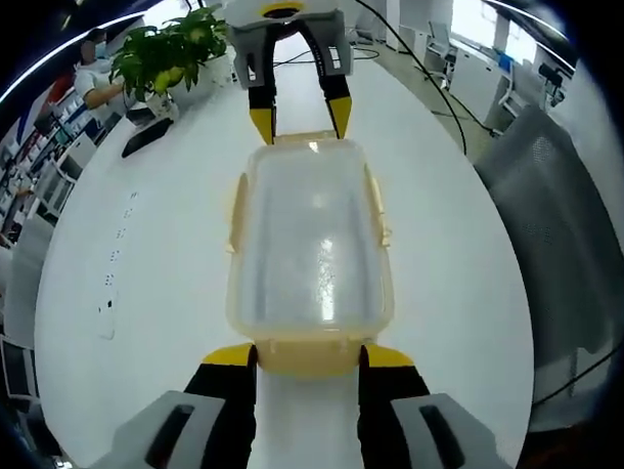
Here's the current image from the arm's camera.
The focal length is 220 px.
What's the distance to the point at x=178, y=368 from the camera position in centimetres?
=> 16.7 cm
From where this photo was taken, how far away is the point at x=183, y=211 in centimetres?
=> 26.7 cm
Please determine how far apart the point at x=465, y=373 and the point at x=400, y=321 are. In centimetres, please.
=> 10.0 cm
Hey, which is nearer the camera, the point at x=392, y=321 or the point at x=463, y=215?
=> The point at x=392, y=321
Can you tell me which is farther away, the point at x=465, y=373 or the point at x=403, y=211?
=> The point at x=403, y=211
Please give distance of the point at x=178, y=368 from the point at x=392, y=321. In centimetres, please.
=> 22.8 cm
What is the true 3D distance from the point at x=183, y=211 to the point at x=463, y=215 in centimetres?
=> 37.8 cm
